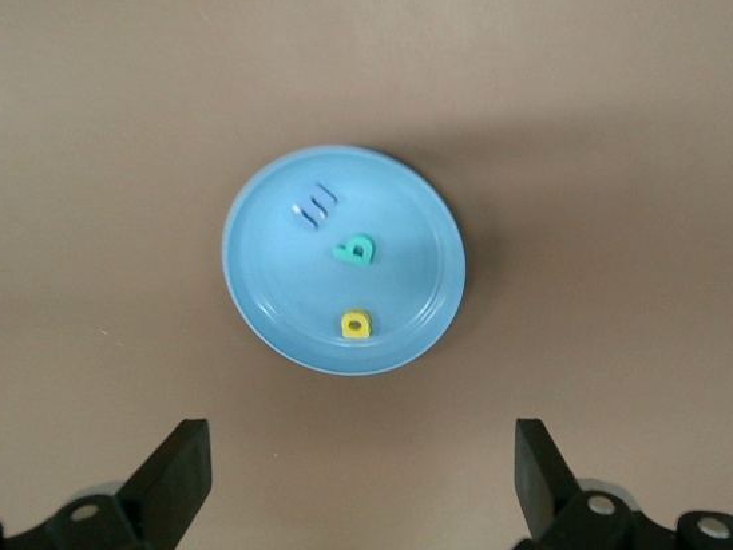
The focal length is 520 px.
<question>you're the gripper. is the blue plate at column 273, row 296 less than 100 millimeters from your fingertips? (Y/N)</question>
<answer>N</answer>
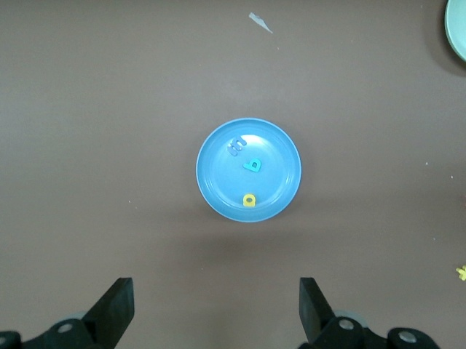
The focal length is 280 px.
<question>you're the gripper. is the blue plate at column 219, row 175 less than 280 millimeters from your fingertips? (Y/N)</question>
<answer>N</answer>
